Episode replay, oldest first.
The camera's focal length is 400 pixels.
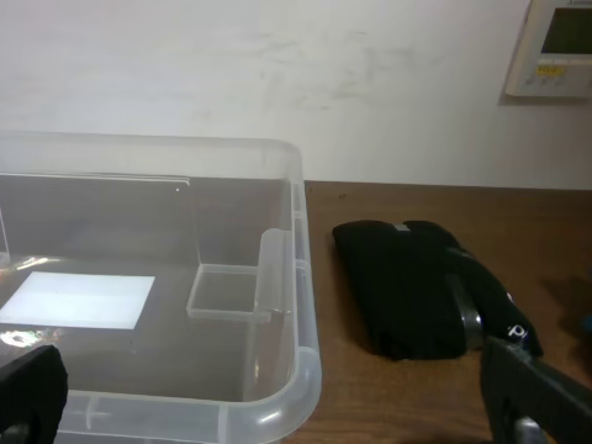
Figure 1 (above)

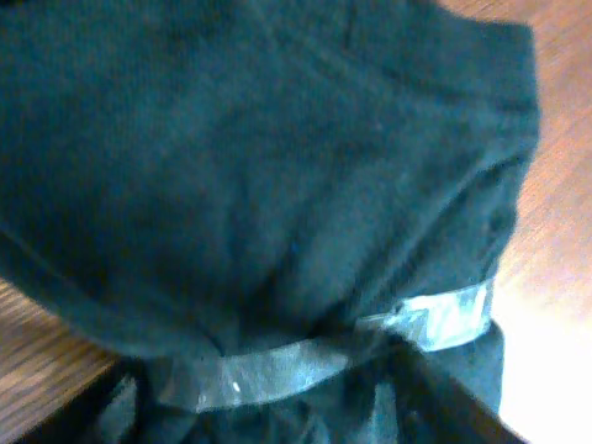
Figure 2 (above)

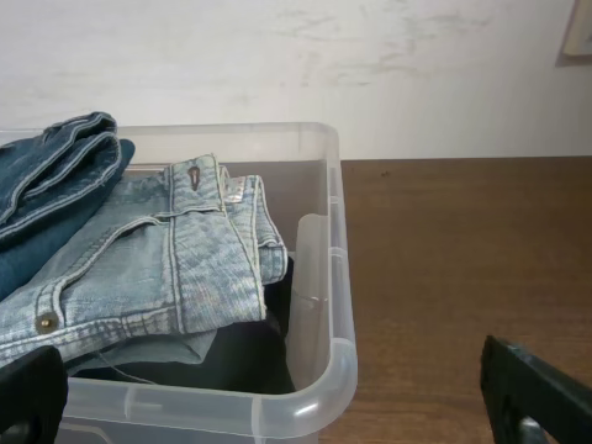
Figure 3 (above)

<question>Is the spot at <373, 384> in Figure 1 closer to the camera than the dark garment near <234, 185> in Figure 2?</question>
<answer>nope</answer>
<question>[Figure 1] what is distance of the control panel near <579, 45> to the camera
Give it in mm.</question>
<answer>approximately 566mm</answer>
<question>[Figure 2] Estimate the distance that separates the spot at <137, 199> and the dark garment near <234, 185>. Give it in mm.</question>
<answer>approximately 22mm</answer>
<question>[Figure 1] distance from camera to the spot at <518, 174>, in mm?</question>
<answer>approximately 661mm</answer>
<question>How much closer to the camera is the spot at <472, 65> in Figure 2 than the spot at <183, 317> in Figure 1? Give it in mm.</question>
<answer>206mm</answer>
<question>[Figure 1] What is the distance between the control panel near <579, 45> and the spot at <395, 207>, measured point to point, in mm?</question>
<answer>approximately 319mm</answer>
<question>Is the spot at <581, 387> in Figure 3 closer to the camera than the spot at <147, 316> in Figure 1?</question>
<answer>yep</answer>
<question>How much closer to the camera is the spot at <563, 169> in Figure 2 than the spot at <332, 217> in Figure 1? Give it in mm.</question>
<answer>335mm</answer>
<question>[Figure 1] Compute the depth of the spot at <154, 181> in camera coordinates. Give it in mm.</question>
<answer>approximately 362mm</answer>
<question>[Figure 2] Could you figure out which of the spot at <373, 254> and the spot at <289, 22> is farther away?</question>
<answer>the spot at <373, 254></answer>
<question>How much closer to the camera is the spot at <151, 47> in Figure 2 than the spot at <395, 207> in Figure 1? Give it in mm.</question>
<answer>503mm</answer>
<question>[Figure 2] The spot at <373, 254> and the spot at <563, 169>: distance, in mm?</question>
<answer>approximately 138mm</answer>
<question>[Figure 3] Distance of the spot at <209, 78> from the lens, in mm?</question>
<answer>approximately 568mm</answer>
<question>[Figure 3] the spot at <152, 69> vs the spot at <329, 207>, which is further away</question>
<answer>the spot at <152, 69></answer>
